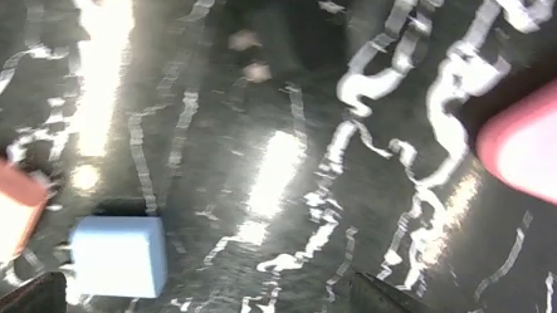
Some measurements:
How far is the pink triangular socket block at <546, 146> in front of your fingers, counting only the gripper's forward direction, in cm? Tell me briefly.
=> 6.6 cm forward.
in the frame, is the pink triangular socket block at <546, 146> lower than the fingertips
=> No.
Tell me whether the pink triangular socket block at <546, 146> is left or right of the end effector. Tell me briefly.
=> Hmm, right.
